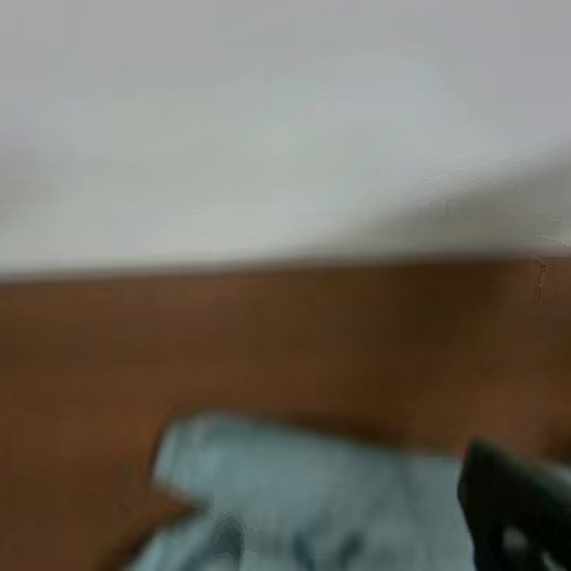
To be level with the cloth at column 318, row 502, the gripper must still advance 19.1 cm.
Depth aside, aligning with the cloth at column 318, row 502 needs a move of 7.3 cm to the right and 22.6 cm down.
